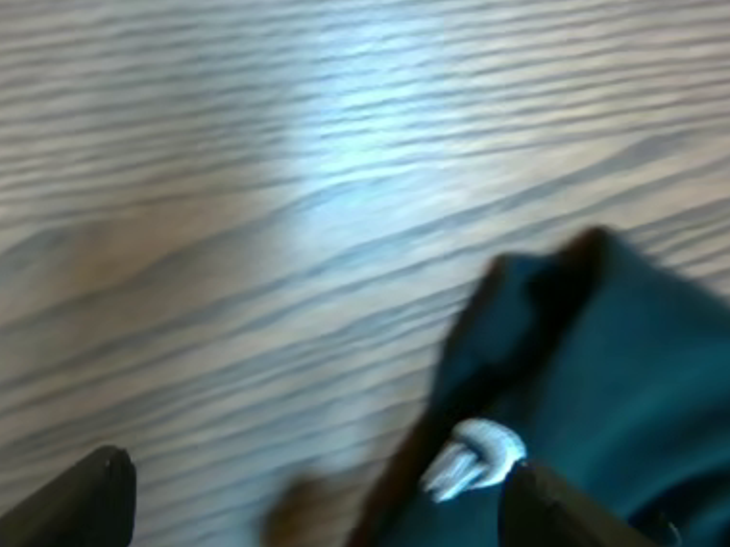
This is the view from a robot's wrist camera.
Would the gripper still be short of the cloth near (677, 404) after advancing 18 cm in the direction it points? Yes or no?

No

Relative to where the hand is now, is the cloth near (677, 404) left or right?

Right

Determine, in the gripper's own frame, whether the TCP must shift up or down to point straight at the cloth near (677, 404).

Down

